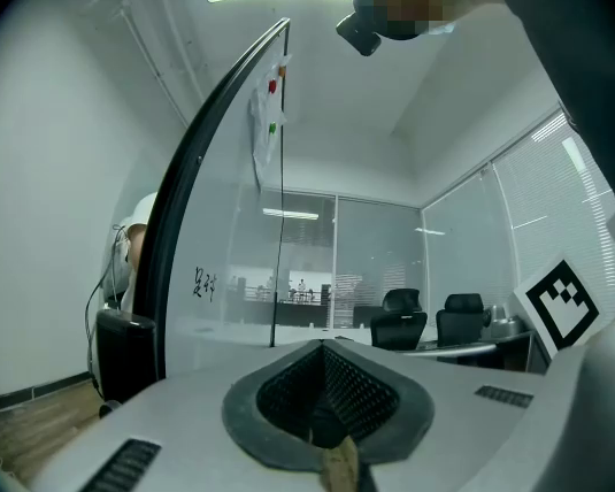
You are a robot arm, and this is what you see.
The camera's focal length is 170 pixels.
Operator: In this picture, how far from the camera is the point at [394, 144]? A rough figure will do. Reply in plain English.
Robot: The camera is 8 ft from the point at [394, 144].
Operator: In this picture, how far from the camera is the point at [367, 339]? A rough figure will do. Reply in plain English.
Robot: The camera is 5 ft from the point at [367, 339].
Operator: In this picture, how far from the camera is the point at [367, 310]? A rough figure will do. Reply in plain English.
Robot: The camera is 6 ft from the point at [367, 310].
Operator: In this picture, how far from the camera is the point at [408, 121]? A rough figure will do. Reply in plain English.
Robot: The camera is 7 ft from the point at [408, 121].
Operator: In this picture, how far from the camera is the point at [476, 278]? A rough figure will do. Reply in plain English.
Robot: The camera is 4 ft from the point at [476, 278].
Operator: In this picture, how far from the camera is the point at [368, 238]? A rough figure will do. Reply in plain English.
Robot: The camera is 7 ft from the point at [368, 238].
